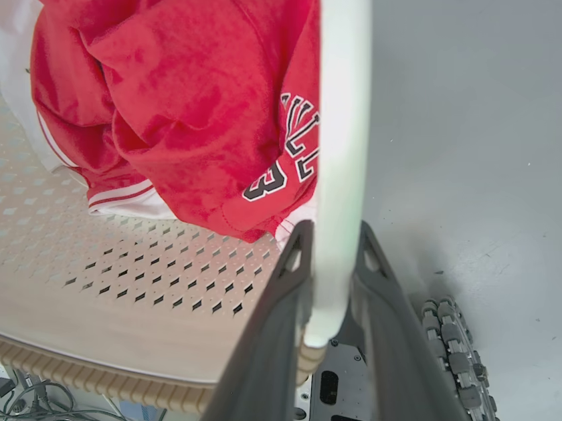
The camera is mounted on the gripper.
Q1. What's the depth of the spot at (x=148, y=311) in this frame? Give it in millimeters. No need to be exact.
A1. 198

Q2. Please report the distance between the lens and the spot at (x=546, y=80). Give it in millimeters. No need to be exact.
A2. 200

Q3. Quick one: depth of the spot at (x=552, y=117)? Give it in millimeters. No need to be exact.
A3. 203

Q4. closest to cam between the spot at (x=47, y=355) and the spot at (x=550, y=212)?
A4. spot at (x=47, y=355)

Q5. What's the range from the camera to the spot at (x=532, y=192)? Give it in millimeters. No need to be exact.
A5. 216

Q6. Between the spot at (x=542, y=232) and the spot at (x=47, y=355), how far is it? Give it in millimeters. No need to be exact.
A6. 315

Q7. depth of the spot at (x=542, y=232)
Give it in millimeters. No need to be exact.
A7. 223

